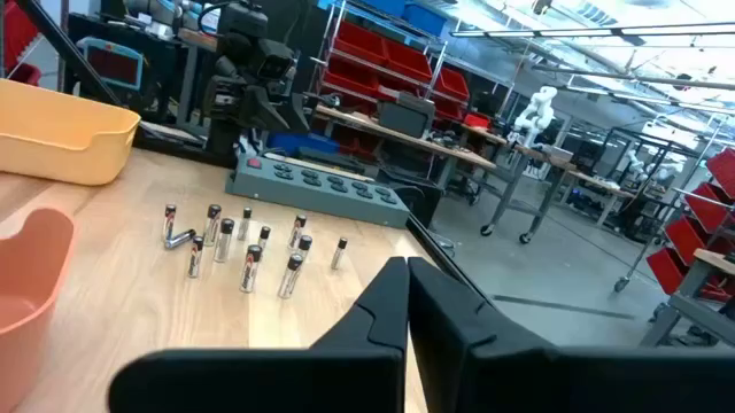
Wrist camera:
left or right the black-and-silver battery near [294, 262]: Left
lateral correction for the silver-and-black cylindrical battery near [254, 256]: Left
